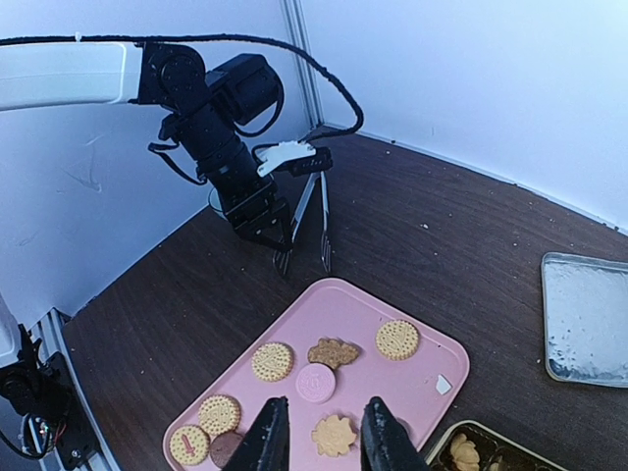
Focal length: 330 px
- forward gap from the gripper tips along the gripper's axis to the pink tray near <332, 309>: 11 inches
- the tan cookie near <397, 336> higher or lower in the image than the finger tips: Higher
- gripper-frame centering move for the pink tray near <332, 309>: Right by 1 inch and down by 6 inches
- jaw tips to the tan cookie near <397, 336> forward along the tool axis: 8 inches
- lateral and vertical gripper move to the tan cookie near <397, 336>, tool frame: Right by 3 inches and down by 6 inches
